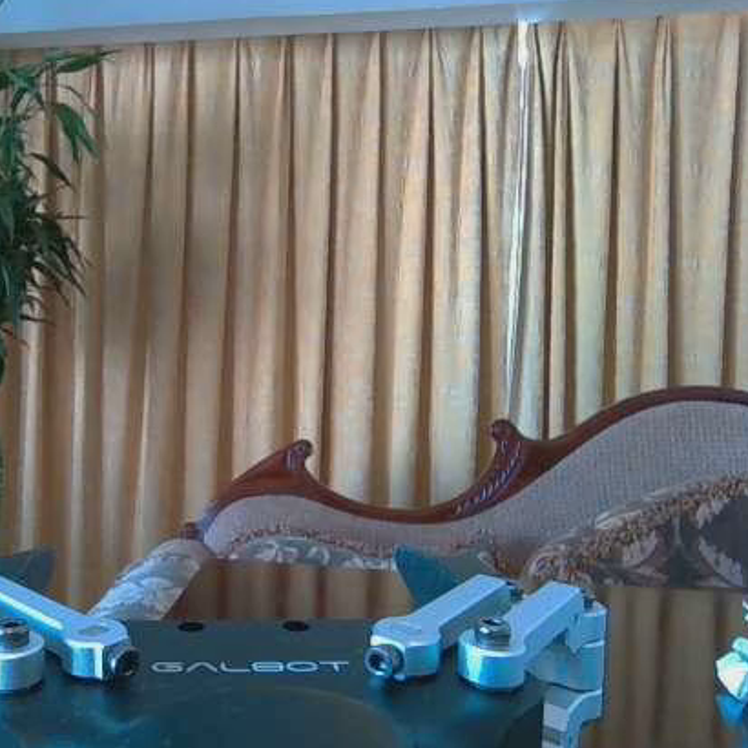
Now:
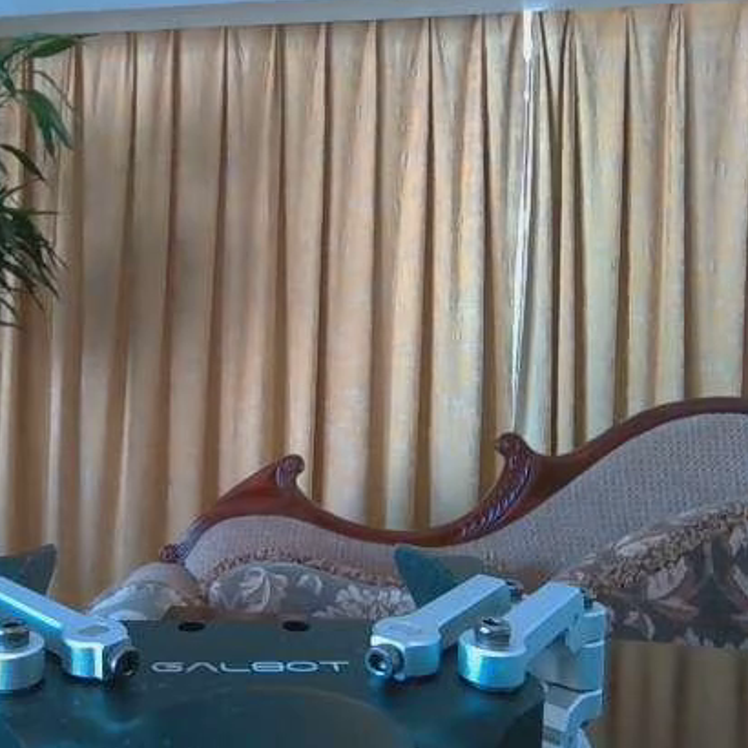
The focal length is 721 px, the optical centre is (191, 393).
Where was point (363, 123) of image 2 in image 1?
[368, 129]
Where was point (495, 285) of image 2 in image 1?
[491, 282]
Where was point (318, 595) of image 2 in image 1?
[325, 566]
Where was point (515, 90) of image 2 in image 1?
[511, 97]
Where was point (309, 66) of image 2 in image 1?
[316, 75]
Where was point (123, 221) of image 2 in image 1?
[141, 222]
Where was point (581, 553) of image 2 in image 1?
[564, 528]
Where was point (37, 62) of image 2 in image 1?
[62, 77]
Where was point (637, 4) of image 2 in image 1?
[625, 16]
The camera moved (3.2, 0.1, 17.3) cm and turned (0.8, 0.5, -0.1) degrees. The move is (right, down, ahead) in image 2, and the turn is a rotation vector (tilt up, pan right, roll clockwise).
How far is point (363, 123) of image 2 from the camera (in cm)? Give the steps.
Same point in image 1: (368, 129)
Lens distortion: small
Corrected for the turn = (368, 129) rotated by (-0.8, -0.5, 0.1) degrees = (361, 141)
Disparity in y = 141 - 123 = 18 px
Pixels from centre = 141 - 393 = -252 px
Depth = (focal length × move down - pixels from centre × move ahead) / disparity = (721 × 0.1 - (-252) × 17.3) / 18 = (72.1 - (-4359.6)) / 18 = 4431.7 / 18 = 246.2 cm
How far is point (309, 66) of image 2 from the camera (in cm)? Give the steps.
Same point in image 1: (316, 75)
Lens distortion: small
Corrected for the turn = (316, 75) rotated by (-0.8, -0.5, 0.1) degrees = (309, 88)
Disparity in y = 88 - 66 = 22 px
Pixels from centre = 88 - 393 = -305 px
Depth = (focal length × move down - pixels from centre × move ahead) / disparity = (721 × 0.1 - (-305) × 17.3) / 22 = (72.1 - (-5276.5)) / 22 = 5348.6 / 22 = 243.1 cm
